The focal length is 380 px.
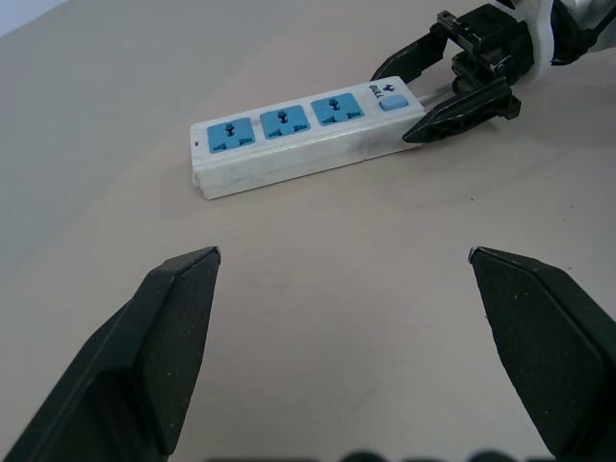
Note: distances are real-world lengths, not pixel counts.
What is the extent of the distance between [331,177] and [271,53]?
195 mm

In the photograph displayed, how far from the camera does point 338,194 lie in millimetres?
267

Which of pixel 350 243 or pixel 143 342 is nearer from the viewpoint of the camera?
pixel 143 342

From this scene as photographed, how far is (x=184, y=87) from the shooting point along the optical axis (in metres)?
0.37

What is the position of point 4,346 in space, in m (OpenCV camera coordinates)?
(-0.180, 0.067, 0.222)

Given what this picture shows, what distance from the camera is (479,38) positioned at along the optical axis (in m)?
0.24

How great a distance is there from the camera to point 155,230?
26.5 cm

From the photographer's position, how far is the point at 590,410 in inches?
2.40

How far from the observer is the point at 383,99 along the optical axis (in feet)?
0.92

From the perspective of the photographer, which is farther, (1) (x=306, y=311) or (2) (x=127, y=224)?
(2) (x=127, y=224)

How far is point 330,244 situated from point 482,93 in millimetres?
147

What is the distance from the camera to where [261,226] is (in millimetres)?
257

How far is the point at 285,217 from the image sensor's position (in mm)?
260

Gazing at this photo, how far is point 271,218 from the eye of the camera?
26.1cm

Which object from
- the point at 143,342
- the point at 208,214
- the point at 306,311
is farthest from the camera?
the point at 208,214

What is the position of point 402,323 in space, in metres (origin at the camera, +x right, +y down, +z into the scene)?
(0.051, 0.049, 0.204)

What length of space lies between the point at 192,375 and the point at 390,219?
0.19m

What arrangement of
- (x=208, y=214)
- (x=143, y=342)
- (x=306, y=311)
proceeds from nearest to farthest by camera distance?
(x=143, y=342) → (x=306, y=311) → (x=208, y=214)

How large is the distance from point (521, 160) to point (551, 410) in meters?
0.24

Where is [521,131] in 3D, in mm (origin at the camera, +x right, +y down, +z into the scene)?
(161, -77, 283)

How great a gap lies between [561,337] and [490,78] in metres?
0.24

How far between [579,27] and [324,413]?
0.959ft

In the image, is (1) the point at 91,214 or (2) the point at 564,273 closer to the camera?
(2) the point at 564,273
